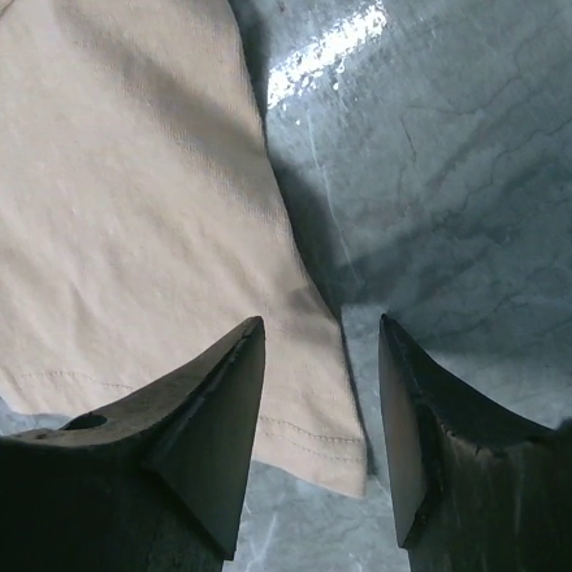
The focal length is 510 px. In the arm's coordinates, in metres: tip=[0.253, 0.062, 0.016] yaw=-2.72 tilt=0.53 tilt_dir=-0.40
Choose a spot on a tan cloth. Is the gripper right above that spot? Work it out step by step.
Tan cloth: pixel (100, 224)
Where the gripper would land: (330, 317)
Gap right in the picture ~ -0.084 m
Gap up in the picture ~ 0.018 m
Picture right, in the arm's axes = (cos(yaw), sin(yaw)) = (cos(-2.72), sin(-2.72)) = (-0.912, -0.409)
Picture up, in the arm's axes = (-sin(yaw), cos(yaw)) = (0.409, -0.912)
Move = gap right * picture right + gap up * picture up = -0.084 * (-0.912, -0.409) + 0.018 * (0.409, -0.912) = (0.084, 0.018) m
Target = tip + move = (0.253, 0.062) + (0.084, 0.018) = (0.337, 0.080) m
Length of the move = sqrt(0.084**2 + 0.018**2) = 0.086 m
Lined up (within 0.02 m)? 0.086 >= 0.02, so no
